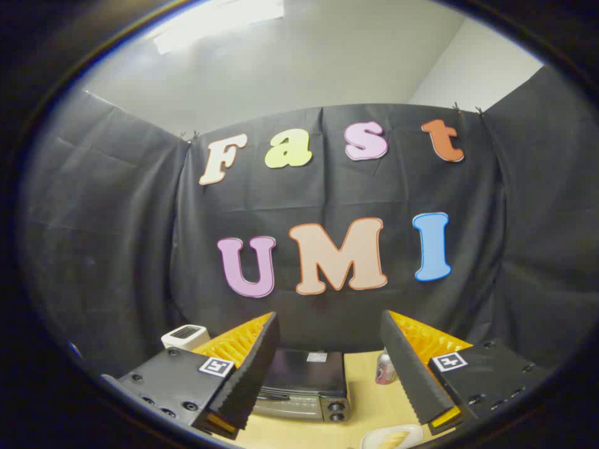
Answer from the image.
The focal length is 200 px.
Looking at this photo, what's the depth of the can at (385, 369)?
About 399 mm
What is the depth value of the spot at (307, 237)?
About 778 mm
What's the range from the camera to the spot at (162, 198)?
About 975 mm
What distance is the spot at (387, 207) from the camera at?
About 724 mm
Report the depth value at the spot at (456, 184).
About 666 mm
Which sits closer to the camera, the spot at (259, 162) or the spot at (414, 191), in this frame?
The spot at (414, 191)
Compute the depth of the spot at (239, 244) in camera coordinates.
About 871 mm
